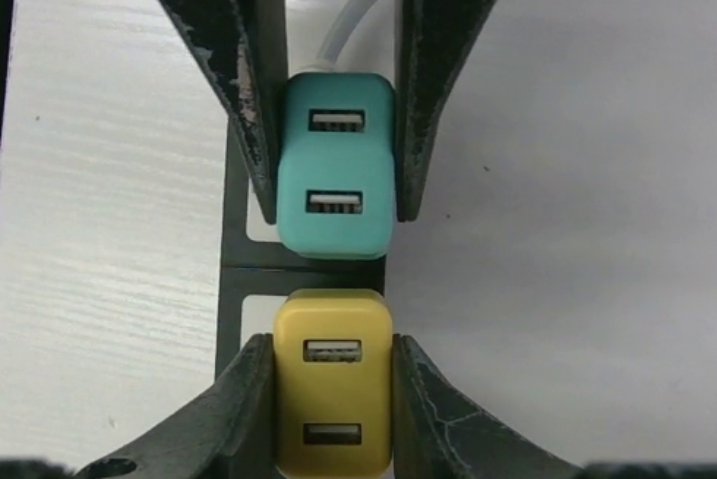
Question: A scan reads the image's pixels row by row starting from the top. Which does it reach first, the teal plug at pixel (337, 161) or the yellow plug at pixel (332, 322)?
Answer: The teal plug.

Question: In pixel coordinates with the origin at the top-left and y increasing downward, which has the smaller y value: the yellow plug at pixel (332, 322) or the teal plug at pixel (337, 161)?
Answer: The teal plug.

